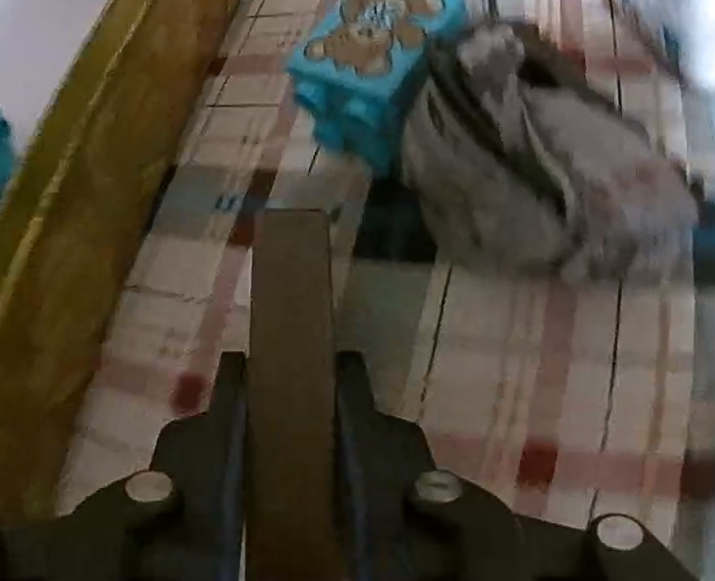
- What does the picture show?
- A dark gripper holds a flat brown bar over plaid fabric, with a blue bear-printed block and a crumpled greyish cloth-like item beyond it.
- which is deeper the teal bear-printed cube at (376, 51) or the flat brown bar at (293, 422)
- The teal bear-printed cube is further away.
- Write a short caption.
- A gripper with a brown bar above a plaid cloth, near a blue block and a greyish bundle.
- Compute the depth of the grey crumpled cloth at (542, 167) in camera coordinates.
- 107 mm, roughly.
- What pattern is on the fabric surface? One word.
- Plaid
